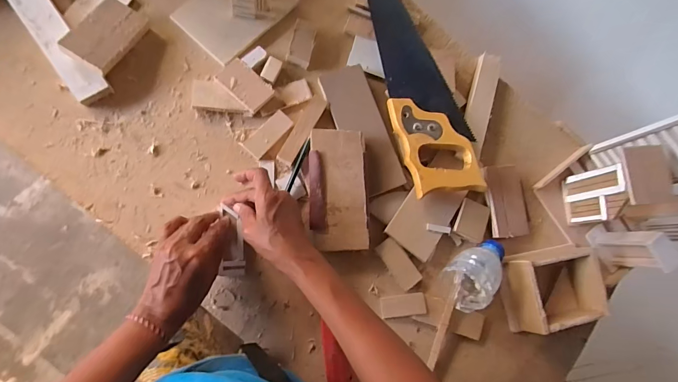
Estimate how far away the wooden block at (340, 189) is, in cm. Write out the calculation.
Opposite edges: (339, 130), (341, 250)
Real span ≈ 15.5 cm
Apparent span = sqrt((341 - 339)^2 + (250 - 130)^2) = 120 px
Focal length ≈ 350 px
Distance from the camera = focal length * real span / apparent span = 350 * 15.5 / 120 = 45.2 cm
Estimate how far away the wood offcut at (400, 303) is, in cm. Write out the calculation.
Opposite edges: (380, 309), (425, 303)
Real span ≈ 6.1 cm
Apparent span = sqrt((425 - 380)^2 + (309 - 303)^2) = 45 px
Distance from the camera = focal length * real span / apparent span = 350 * 6.1 / 45 = 47.4 cm
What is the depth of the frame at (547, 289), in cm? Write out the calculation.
Opposite edges: (500, 289), (606, 289)
Real span ≈ 14.2 cm
Apparent span = 606 - 500 = 106 px
Distance from the camera = focal length * real span / apparent span = 350 * 14.2 / 106 = 46.9 cm
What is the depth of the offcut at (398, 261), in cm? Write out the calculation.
Opposite edges: (383, 240), (414, 286)
Real span ≈ 7.3 cm
Apparent span = sqrt((414 - 383)^2 + (286 - 240)^2) = 55 px
Distance from the camera = focal length * real span / apparent span = 350 * 7.3 / 55 = 46.5 cm
